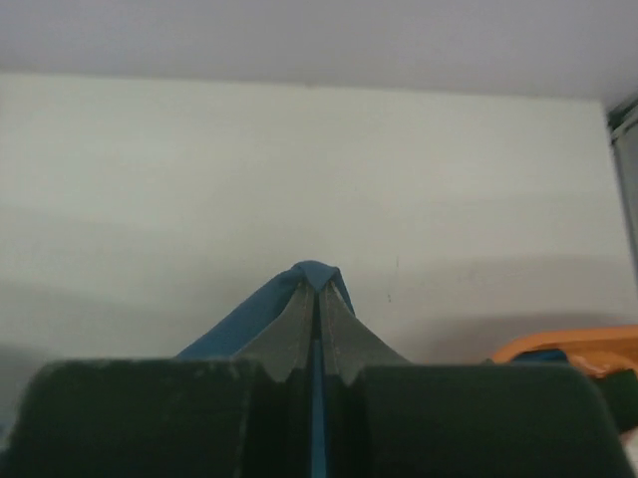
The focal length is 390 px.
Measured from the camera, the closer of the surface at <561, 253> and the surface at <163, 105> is the surface at <561, 253>.
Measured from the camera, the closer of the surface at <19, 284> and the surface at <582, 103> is the surface at <19, 284>.
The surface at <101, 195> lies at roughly 51.8 cm from the camera.
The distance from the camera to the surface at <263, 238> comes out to 50.7 cm.
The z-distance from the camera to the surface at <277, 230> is 51.1 cm.
